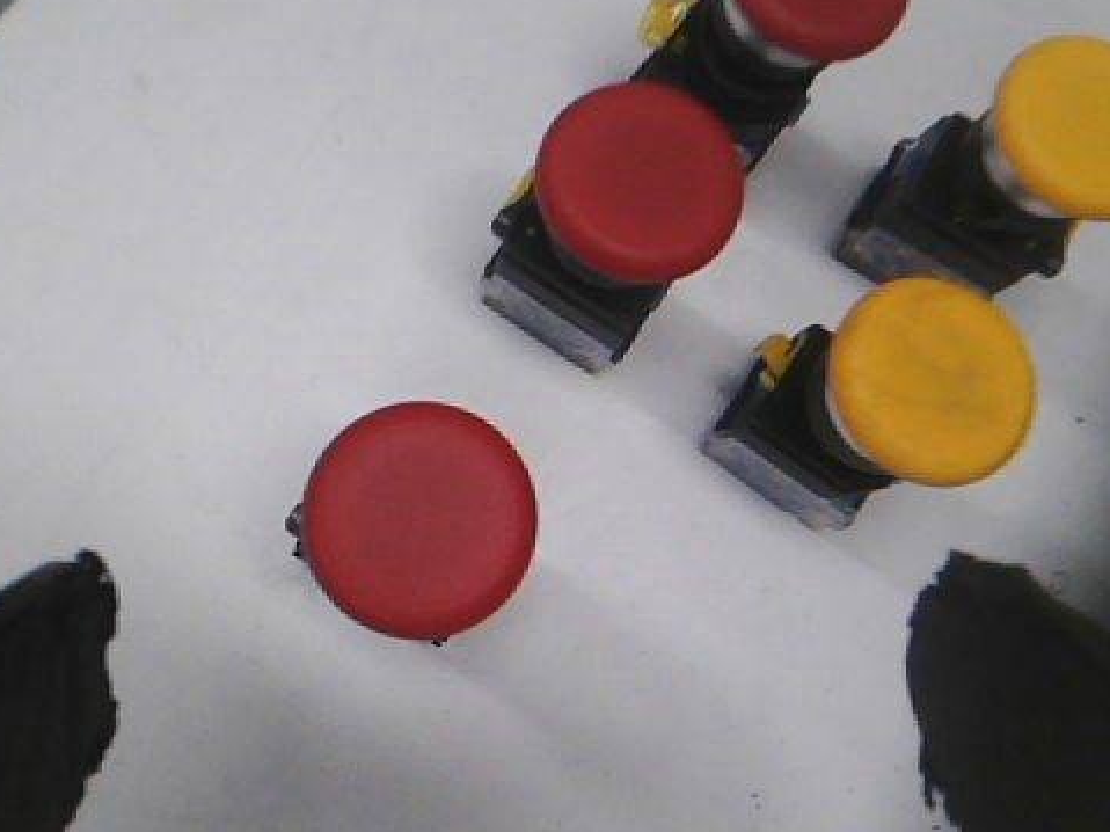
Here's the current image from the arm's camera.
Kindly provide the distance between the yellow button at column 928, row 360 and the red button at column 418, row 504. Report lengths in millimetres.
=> 94
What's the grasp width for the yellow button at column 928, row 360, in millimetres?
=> 38
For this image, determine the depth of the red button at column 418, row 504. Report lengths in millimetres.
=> 183
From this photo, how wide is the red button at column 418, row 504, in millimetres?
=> 37
